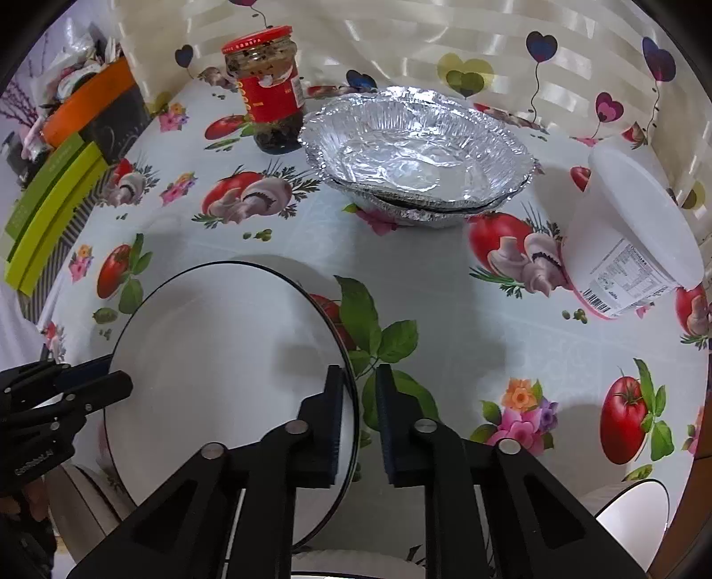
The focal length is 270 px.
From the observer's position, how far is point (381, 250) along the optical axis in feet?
0.600

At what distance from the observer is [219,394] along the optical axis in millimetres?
148

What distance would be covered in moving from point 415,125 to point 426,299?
0.185 metres

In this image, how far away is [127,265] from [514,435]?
1.177 feet

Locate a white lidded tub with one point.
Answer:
[632, 232]

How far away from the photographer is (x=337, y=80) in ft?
0.997

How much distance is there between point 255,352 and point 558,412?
19.2 centimetres

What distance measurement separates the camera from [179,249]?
206 millimetres

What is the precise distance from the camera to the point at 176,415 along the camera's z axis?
142 mm

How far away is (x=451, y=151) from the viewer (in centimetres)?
21.9

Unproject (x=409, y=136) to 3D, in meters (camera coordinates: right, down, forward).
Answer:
(0.053, -0.163, 0.231)

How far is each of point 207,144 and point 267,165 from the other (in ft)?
0.471

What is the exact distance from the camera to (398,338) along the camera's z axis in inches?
6.15

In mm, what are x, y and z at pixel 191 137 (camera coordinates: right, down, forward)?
(-244, -245, 299)

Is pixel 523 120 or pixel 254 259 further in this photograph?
pixel 523 120

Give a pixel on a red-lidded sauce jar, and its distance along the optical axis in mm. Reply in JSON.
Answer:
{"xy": [269, 89], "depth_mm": 180}

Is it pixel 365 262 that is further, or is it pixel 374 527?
pixel 365 262

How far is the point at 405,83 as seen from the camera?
0.910 ft

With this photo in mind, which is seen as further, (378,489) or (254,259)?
(254,259)
